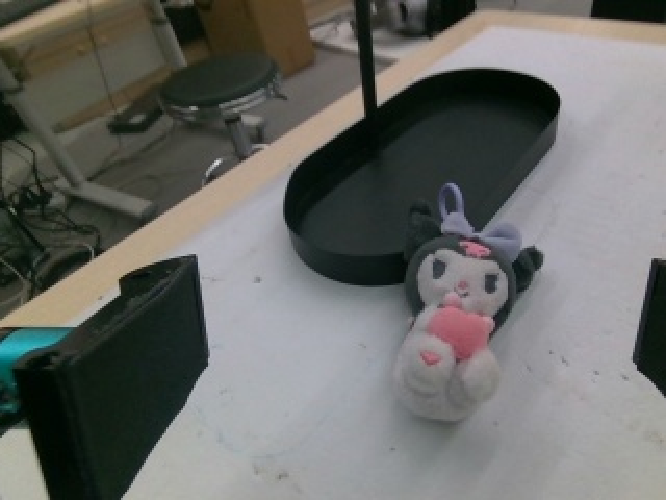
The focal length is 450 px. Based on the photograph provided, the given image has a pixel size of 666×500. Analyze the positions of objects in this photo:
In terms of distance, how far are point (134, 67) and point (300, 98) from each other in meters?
0.647

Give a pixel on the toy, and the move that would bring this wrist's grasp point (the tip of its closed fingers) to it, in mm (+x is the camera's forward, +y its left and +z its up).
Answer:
[456, 313], offset (99, -39, -23)

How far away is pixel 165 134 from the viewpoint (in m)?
1.956

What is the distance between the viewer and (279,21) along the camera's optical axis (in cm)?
203.2

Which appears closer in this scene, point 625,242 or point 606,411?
point 606,411

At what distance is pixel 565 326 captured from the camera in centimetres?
25.5

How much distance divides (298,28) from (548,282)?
2137 millimetres

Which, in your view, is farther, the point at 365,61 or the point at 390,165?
the point at 390,165

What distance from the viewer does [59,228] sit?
5.063 feet

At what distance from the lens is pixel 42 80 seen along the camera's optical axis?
156.1cm

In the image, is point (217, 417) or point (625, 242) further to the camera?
point (625, 242)

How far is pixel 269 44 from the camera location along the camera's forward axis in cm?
204.1

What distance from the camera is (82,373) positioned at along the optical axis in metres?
0.058

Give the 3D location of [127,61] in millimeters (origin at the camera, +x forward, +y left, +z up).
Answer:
(1717, 743, 688)

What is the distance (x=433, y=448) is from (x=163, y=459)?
143mm

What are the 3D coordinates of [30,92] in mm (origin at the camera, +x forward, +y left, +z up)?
(1533, 963, 503)

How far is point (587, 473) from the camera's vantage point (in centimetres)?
19.7

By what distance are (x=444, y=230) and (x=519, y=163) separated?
12.5 cm
